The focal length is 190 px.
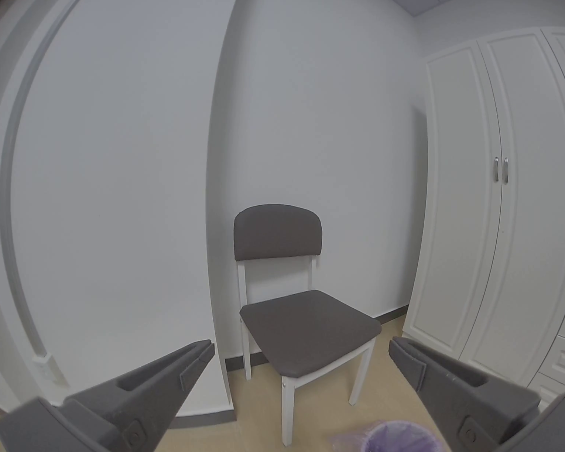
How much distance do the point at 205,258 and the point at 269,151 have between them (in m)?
0.507

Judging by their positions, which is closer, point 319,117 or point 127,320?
point 127,320

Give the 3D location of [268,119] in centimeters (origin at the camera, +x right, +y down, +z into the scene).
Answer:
(-6.2, -43.9, 74.3)

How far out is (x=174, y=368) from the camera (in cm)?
5.8

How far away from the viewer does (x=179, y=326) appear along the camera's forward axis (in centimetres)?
43.5

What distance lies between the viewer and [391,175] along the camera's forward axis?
3.371 ft

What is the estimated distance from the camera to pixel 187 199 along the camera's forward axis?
428 millimetres

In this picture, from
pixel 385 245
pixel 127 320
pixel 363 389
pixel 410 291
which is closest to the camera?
pixel 127 320

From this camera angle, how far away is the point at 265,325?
1.762 ft

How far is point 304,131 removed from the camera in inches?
31.59

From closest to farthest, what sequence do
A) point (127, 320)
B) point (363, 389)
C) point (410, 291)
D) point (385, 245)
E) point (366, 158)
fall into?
point (127, 320)
point (363, 389)
point (366, 158)
point (385, 245)
point (410, 291)

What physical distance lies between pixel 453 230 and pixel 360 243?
0.490 m

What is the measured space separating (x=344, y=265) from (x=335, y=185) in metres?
0.413

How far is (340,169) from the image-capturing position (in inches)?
34.96

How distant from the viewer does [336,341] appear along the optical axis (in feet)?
1.504

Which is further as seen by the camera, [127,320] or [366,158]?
[366,158]

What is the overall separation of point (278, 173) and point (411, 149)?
0.969 m

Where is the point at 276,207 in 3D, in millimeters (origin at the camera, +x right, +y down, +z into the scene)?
(-23, -70, 729)

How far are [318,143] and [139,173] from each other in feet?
2.336

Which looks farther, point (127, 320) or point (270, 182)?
point (270, 182)

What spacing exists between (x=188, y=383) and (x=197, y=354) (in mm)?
14

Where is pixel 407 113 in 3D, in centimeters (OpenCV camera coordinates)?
(82.3, -78.6, 105.1)

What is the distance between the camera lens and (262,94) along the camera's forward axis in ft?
2.366
